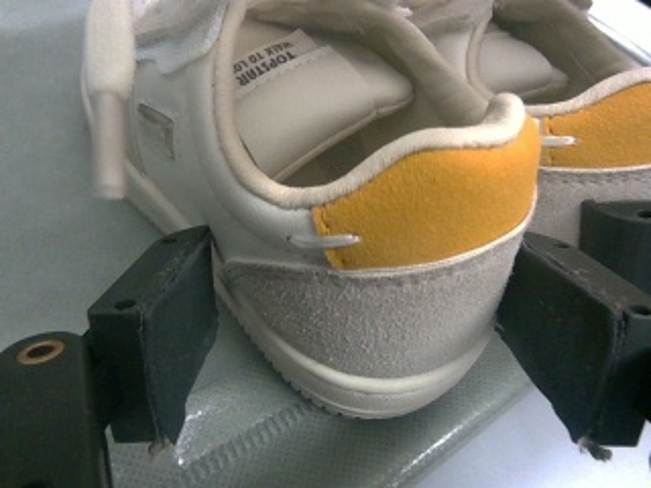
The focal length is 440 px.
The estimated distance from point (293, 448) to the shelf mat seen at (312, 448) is 4 millimetres.
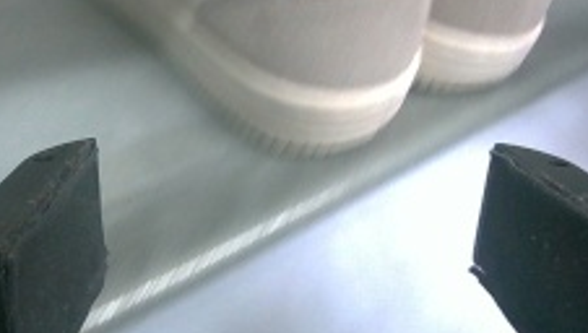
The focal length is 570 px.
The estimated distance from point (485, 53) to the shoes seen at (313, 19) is 73 millimetres.
